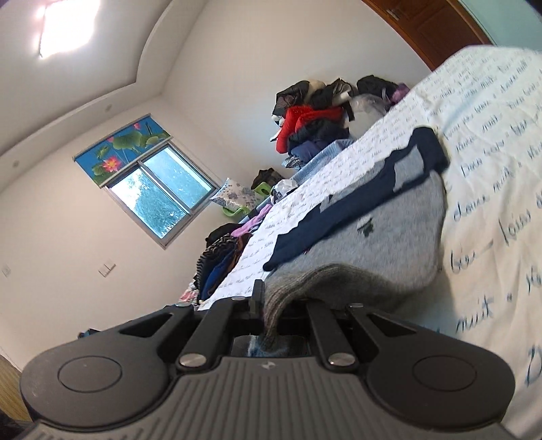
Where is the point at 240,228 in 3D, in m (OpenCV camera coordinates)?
(-0.176, 0.010, 1.591)

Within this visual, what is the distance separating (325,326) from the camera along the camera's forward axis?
0.242 ft

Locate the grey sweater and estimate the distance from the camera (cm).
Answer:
[389,237], 30.5 cm

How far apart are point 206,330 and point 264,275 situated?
0.575 meters

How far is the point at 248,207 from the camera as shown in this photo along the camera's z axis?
2.662 m

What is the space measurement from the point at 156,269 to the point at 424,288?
8.113 feet

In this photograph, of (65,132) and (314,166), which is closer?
(314,166)

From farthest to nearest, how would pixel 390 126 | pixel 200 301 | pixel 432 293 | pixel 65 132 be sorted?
pixel 65 132 → pixel 200 301 → pixel 390 126 → pixel 432 293

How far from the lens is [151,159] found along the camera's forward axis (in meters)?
2.796

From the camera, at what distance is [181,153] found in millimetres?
3027

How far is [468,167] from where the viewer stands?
0.799ft

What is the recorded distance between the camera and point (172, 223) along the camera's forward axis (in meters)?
2.655

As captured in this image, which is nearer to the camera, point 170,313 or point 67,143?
point 170,313

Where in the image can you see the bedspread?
[491,169]

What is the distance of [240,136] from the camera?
121.88 inches

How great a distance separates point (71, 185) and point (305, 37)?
2853 mm

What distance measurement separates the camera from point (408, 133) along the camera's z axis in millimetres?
501

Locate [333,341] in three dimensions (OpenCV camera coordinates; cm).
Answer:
(1.8, 3.2, 6.4)

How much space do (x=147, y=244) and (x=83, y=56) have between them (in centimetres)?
207.9
